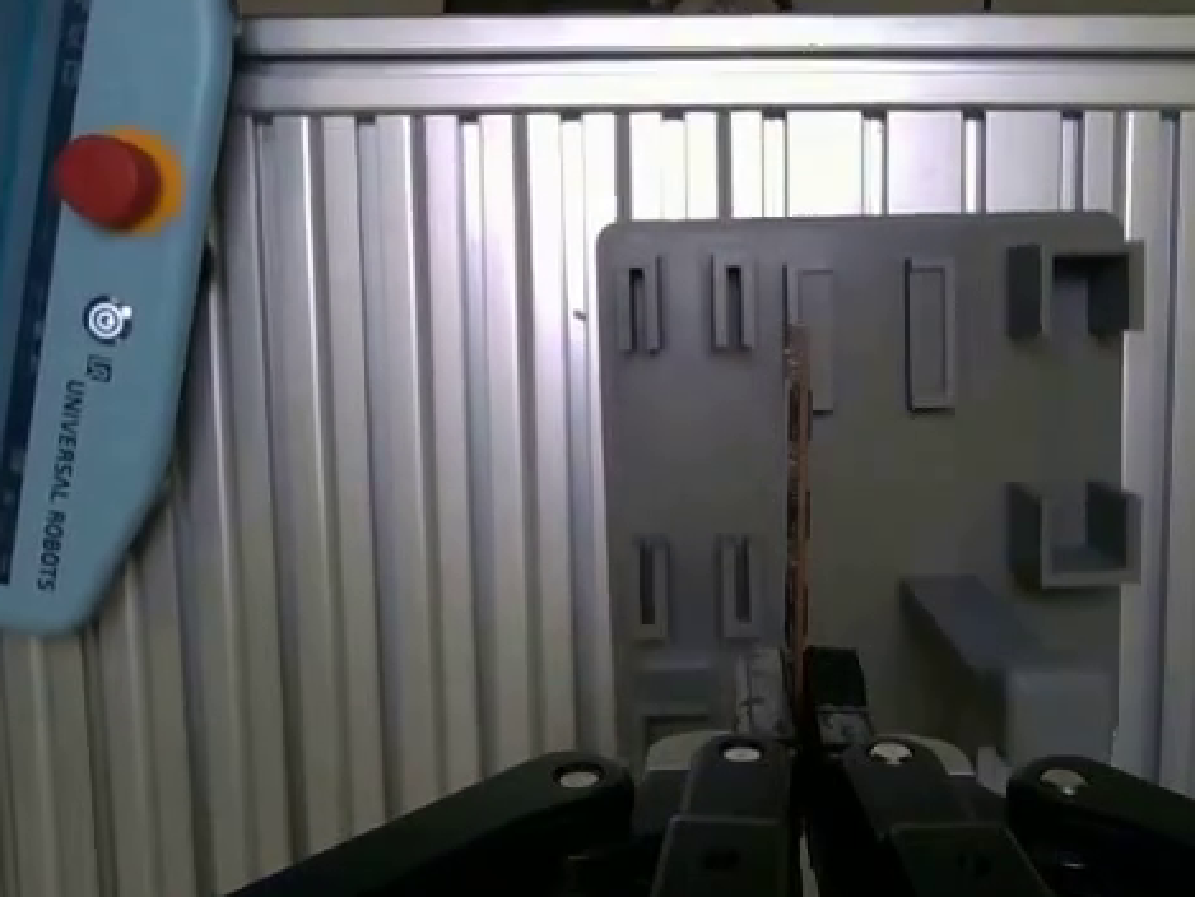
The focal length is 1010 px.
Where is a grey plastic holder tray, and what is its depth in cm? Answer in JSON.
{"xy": [974, 516], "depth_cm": 40.1}
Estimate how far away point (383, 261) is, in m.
0.397
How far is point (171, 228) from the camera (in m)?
0.352
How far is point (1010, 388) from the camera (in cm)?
39.8
